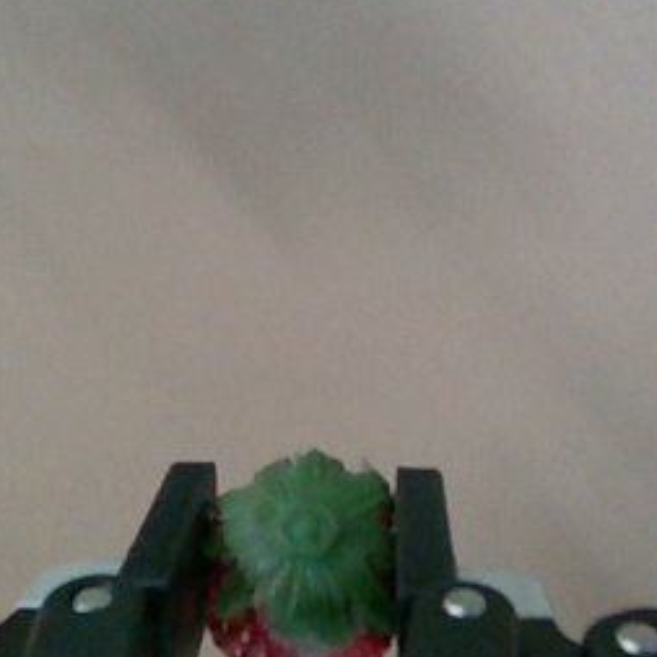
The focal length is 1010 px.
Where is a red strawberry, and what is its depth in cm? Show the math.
Location: (297, 606)
Edges: (214, 571), (390, 571)
Apparent size = 390 - 214 = 176 px
Physical size ≈ 2.5 cm
Depth = focal length · physical size / apparent size = 1010 · 2.5 / 176 = 14.3 cm
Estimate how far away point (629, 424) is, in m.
0.279
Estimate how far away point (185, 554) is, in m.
0.135
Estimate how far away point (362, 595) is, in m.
0.133
